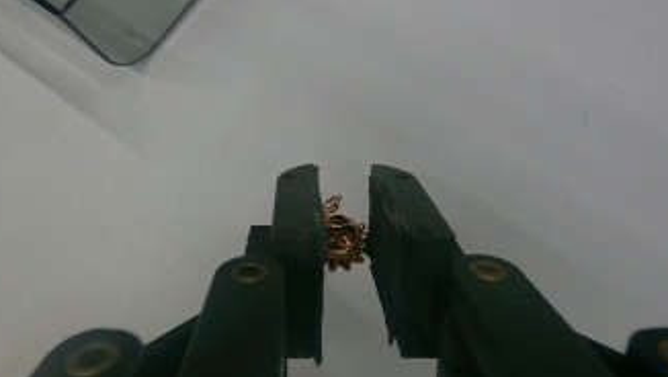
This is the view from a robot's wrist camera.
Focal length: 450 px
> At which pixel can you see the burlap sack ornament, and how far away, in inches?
not in this picture
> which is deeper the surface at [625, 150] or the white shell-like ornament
not in this picture
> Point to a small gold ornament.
[343, 238]
